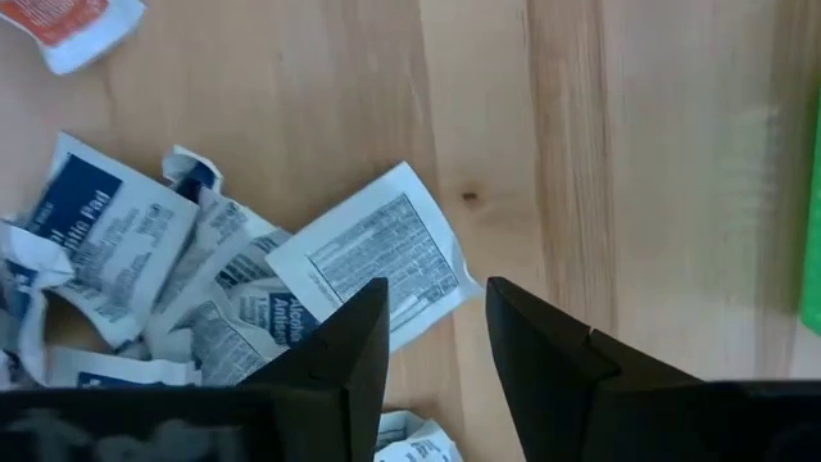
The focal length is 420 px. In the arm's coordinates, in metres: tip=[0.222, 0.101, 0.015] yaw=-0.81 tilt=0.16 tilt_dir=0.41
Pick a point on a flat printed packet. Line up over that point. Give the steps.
Flat printed packet: pixel (380, 254)
Going straight down, the gripper lands at: (437, 266)
Offset right in the image ≈ -0.018 m
Offset up in the image ≈ 0.005 m
Image right, in the arm's axes = (cos(yaw), sin(yaw)) = (cos(-0.81), sin(-0.81)) = (0.689, -0.724)
Image up, in the arm's axes = (-sin(yaw), cos(yaw)) = (0.724, 0.689)
Move = offset right * image right + offset up * image up = -0.018 * (0.689, -0.724) + 0.005 * (0.724, 0.689) = (-0.009, 0.016) m
New position = tip + move = (0.222, 0.101) + (-0.009, 0.016) = (0.213, 0.117) m
Distance to move = sqrt((-0.009)^2 + 0.016^2) = 0.018 m
Lined up to begin with (within 0.02 m)? 0.018 < 0.02, so yes
